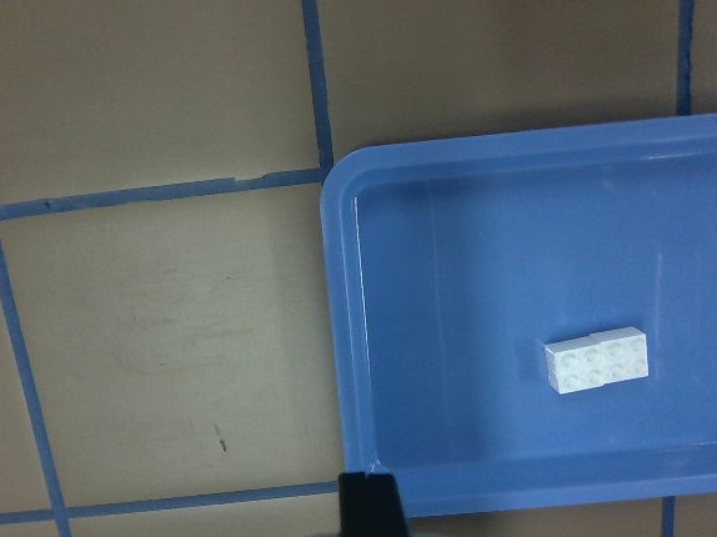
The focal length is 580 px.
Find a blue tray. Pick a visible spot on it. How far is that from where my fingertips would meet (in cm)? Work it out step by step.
Where the fingertips would meet: pixel (365, 509), depth ≈ 16.0 cm
Blue tray: pixel (476, 250), depth ≈ 40.7 cm
Forward = object depth − fingertip depth = 40.7 − 16.0 = 24.7 cm
Right of the fingertips ≈ 9.7 cm
Down from the fingertips ≈ -9.4 cm
Distance = √(forward² + right² + down²) = √(24.7² + 9.7² + (-9.4)²) = 28.2 cm
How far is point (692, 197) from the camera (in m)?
0.40
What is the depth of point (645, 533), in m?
0.46
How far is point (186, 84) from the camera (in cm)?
38.3
